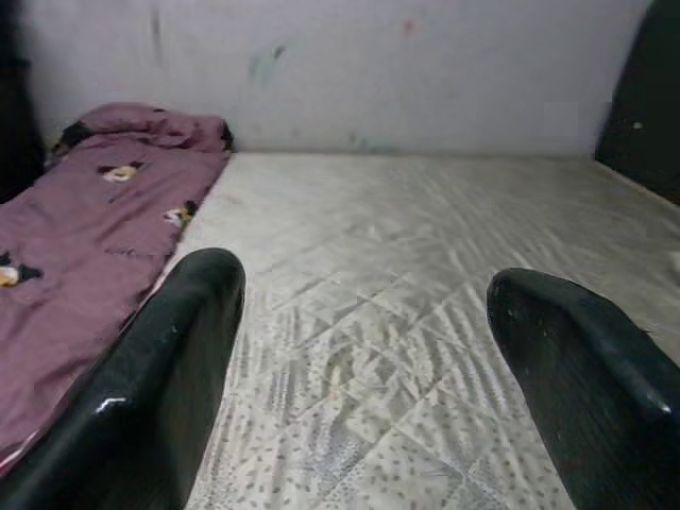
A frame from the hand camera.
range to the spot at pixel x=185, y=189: 1.05 meters
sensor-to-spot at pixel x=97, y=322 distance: 0.65 meters
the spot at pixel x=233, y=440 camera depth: 0.51 meters
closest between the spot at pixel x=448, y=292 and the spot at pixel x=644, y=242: the spot at pixel x=448, y=292
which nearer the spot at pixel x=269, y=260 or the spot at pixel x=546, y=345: the spot at pixel x=546, y=345
